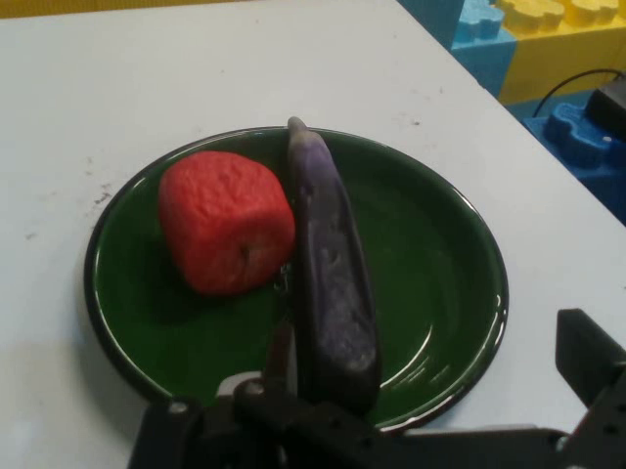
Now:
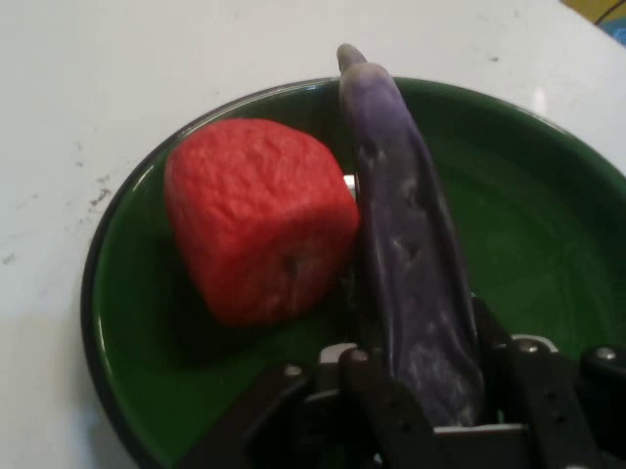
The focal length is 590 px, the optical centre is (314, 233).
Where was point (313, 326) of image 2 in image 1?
[256, 302]
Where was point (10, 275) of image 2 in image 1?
[32, 249]
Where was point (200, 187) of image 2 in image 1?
[185, 193]
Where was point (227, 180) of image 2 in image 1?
[205, 190]
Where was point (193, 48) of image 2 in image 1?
[182, 92]
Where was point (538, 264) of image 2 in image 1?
[421, 272]
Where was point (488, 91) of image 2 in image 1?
[407, 147]
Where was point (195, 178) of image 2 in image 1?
[182, 187]
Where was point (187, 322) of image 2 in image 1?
[164, 292]
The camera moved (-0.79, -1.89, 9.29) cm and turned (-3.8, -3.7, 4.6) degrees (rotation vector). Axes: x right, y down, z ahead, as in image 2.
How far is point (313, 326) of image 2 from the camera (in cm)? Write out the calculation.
In image 1: (256, 302)
Lens distortion: small
Corrected for the turn = (256, 302) rotated by (3.8, 3.7, -4.6) degrees = (299, 265)
Shift in y = 265 - 326 = -61 px
Pixels from centre = 265 - 233 = 32 px
Depth = (focal length * move down - pixels from centre * move ahead) / shift = (590 * (-1.89) - 32 * 9.29) / (-61) = (-1115.1 - 297.28) / (-61) = -1412.38 / (-61) = 23.2 cm
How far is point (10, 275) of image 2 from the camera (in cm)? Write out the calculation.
In image 1: (32, 249)
Lens distortion: small
Corrected for the turn = (32, 249) rotated by (3.8, 3.7, -4.6) degrees = (78, 230)
Shift in x = 78 - 10 = 68 px
Pixels from centre = 78 - 314 = -236 px
Depth = (focal length * move right - pixels from centre * move ahead) / shift = (590 * (-0.79) - (-236) * 9.29) / 68 = (-466.1 - (-2192.44)) / 68 = 1726.34 / 68 = 25.4 cm
